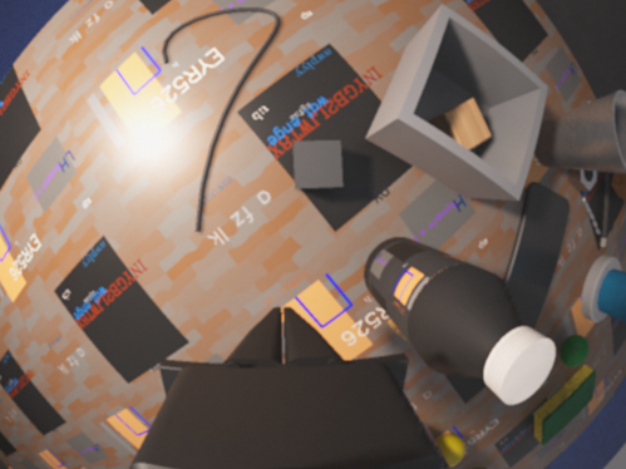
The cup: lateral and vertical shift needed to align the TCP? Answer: right by 247 millimeters / up by 116 millimeters
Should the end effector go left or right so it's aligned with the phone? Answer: right
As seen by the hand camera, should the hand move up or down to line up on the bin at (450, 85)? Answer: up
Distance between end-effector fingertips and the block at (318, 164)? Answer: about 105 millimeters
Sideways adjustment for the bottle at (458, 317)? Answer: right by 77 millimeters
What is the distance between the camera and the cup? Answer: about 143 millimeters
